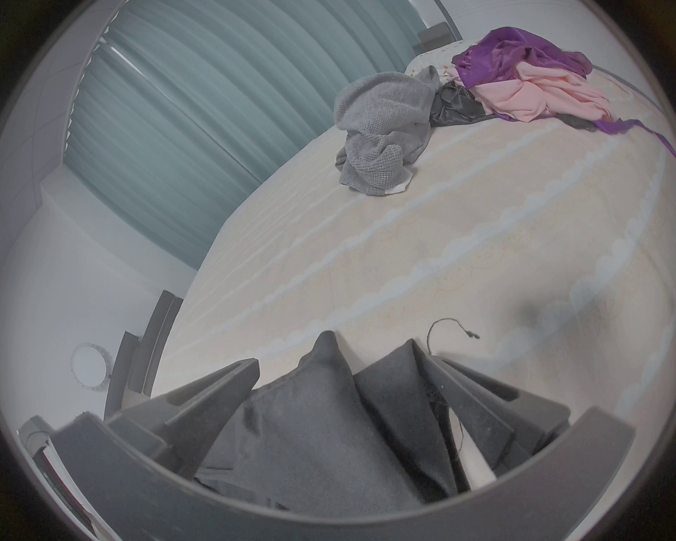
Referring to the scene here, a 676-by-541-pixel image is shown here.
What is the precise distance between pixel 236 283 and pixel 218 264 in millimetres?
306

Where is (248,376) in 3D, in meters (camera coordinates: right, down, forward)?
(-0.043, 0.051, 0.075)

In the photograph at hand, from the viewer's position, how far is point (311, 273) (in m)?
0.217

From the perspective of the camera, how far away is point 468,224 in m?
0.128

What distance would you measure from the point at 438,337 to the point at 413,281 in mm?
47

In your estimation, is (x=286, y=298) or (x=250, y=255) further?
(x=250, y=255)

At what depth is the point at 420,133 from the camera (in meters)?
0.220

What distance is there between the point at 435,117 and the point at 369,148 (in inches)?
6.69

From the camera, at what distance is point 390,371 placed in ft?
0.318

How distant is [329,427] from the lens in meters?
0.089

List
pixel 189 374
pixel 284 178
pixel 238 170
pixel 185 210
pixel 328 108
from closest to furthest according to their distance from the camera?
1. pixel 189 374
2. pixel 284 178
3. pixel 328 108
4. pixel 238 170
5. pixel 185 210

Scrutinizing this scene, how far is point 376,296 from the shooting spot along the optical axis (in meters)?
0.148

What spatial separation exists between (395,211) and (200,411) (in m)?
0.213

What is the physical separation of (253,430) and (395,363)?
0.471 feet

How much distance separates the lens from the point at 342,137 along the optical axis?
0.528 meters

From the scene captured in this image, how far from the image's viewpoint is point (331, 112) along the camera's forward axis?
102.2cm

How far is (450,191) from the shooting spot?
0.156 m

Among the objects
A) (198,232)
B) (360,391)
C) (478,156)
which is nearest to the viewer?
(360,391)

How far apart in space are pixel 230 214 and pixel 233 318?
170.3 cm

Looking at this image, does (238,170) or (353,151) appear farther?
(238,170)

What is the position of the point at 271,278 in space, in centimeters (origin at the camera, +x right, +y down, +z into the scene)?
(-10.2, 1.2, 27.3)

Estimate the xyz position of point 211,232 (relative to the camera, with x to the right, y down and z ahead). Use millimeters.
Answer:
(-1401, -425, 1763)
